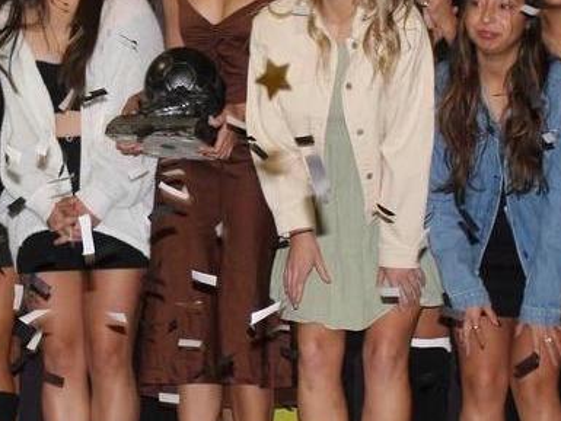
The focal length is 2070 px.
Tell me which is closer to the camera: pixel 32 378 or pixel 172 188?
pixel 172 188

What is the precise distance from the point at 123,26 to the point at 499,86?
2.97 feet

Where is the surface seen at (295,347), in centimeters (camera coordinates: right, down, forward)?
(3, 32, 482)

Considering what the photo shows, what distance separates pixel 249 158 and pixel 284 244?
0.22 meters

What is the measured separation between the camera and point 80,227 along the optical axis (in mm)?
4872

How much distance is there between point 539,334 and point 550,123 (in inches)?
18.9

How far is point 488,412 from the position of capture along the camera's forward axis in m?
4.70

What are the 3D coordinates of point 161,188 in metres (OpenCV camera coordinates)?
(-0.28, -0.05, 4.89)

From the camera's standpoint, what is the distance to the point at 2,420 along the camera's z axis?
5.05 m

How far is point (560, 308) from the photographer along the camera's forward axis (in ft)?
15.3

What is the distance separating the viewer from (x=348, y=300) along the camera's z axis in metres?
4.65

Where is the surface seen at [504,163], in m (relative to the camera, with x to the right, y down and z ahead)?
(0.51, -0.11, 4.76)

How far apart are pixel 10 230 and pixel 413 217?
3.38 feet

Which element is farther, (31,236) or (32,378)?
(32,378)

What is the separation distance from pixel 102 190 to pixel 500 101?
0.95m

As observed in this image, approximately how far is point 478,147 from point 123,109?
840mm

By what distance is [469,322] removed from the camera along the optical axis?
4.71m

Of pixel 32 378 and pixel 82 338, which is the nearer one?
pixel 82 338

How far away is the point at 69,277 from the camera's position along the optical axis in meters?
4.95

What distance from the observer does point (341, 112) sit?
466 cm

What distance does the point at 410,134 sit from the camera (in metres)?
4.62
